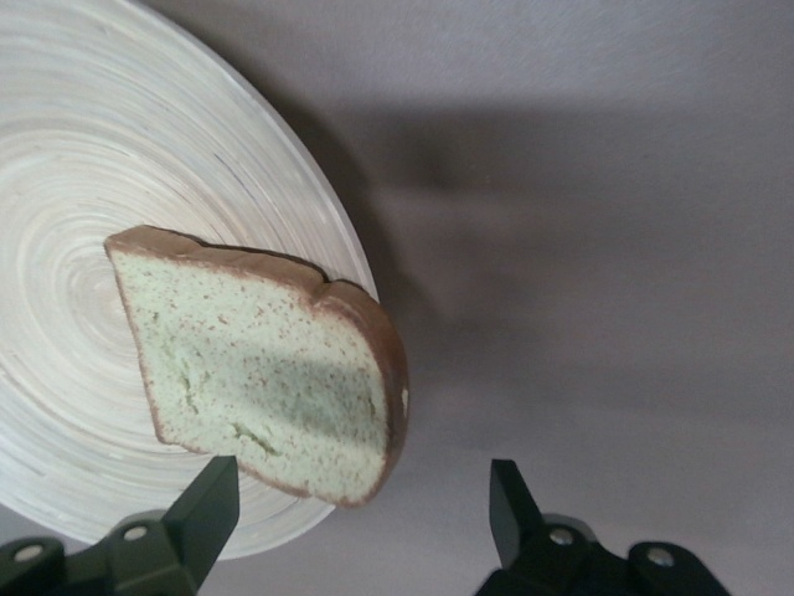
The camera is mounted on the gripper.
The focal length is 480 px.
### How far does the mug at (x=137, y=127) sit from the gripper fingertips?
The camera can't see the mug from here.

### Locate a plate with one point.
(x=112, y=186)

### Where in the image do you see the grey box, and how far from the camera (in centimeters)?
I can't see the grey box here.

